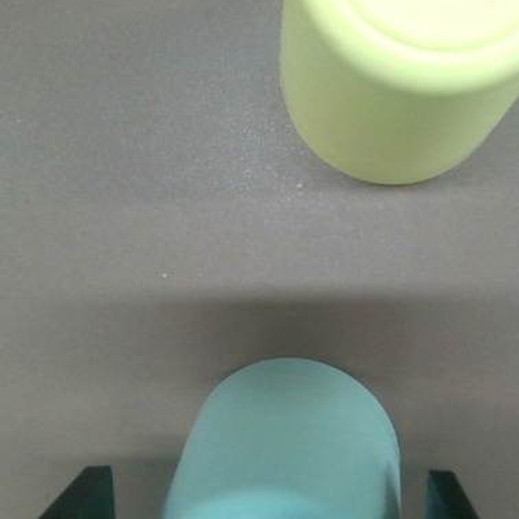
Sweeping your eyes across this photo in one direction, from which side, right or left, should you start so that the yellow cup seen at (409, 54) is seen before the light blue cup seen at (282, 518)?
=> right
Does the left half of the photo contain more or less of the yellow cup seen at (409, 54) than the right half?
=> less
